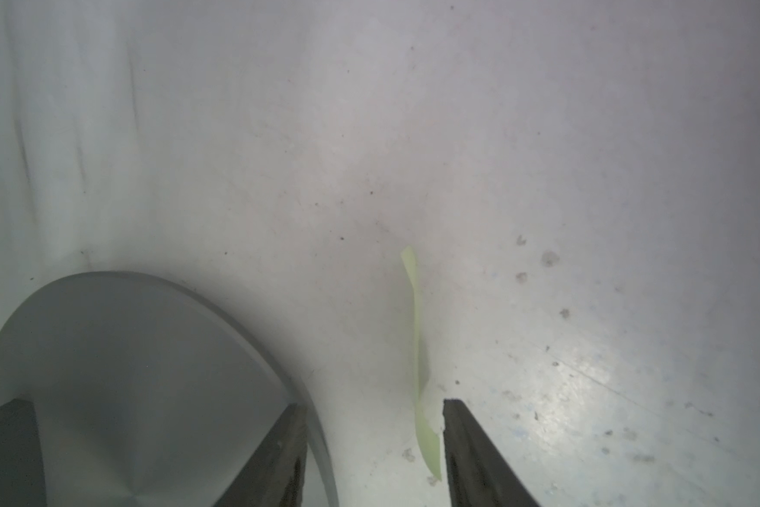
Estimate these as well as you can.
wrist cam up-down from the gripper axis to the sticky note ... 1.1 in down
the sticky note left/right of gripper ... right
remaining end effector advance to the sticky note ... 0.3 in
